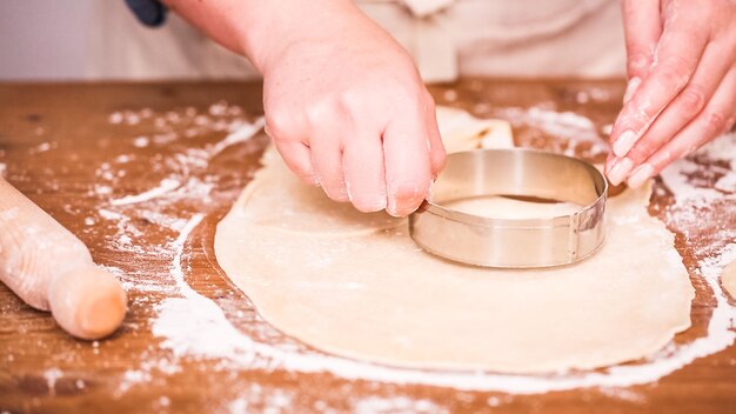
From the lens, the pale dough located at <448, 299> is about 64 cm away.
